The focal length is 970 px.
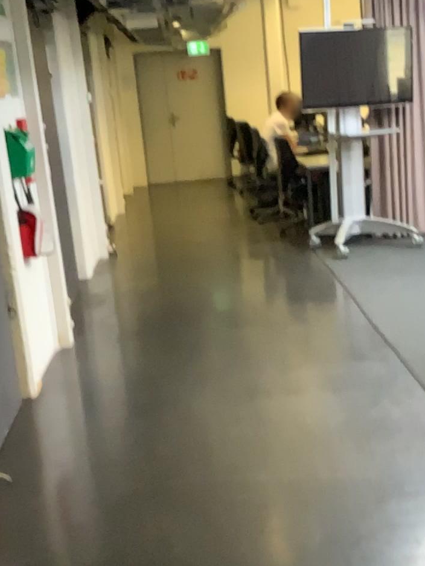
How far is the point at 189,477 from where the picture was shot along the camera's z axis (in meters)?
3.98

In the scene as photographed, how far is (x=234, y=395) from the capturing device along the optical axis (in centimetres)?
496

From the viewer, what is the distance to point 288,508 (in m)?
3.59

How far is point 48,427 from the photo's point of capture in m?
4.72
